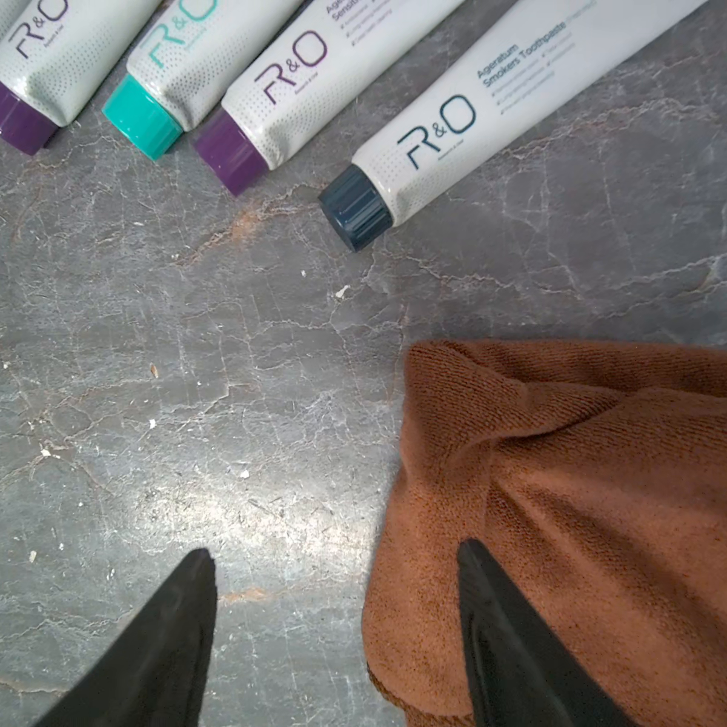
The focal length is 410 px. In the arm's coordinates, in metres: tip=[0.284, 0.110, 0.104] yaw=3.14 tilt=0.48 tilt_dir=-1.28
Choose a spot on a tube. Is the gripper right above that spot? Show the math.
Tube: pixel (553, 43)
Where the gripper would land: (366, 471)
Offset right in the image ≈ 0.071 m
Offset up in the image ≈ 0.158 m
Image right, in the arm's axes = (cos(yaw), sin(yaw)) = (cos(3.14), sin(3.14)) = (-1.000, 0.002)
Image up, in the arm's axes = (-sin(yaw), cos(yaw)) = (-0.002, -1.000)
Move = offset right × image right + offset up × image up = 0.071 × (-1.000, 0.002) + 0.158 × (-0.002, -1.000) = (-0.071, -0.158) m
New position = tip + move = (0.284, 0.110) + (-0.071, -0.158) = (0.213, -0.048) m
Length of the move = √((-0.071)² + (-0.158)²) = 0.173 m
Lined up (within 0.02 m)? 0.173 ≥ 0.02, so no
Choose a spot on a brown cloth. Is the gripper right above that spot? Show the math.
Brown cloth: pixel (641, 471)
Where the gripper would land: (366, 471)
Offset right in the image ≈ 0.098 m
Offset up in the image ≈ 0.014 m
Image right, in the arm's axes = (cos(yaw), sin(yaw)) = (cos(3.14), sin(3.14)) = (-1.000, 0.002)
Image up, in the arm's axes = (-sin(yaw), cos(yaw)) = (-0.002, -1.000)
Move = offset right × image right + offset up × image up = 0.098 × (-1.000, 0.002) + 0.014 × (-0.002, -1.000) = (-0.098, -0.014) m
New position = tip + move = (0.284, 0.110) + (-0.098, -0.014) = (0.186, 0.096) m
Length of the move = √((-0.098)² + (-0.014)²) = 0.099 m
Lined up (within 0.02 m)? 0.099 ≥ 0.02, so no
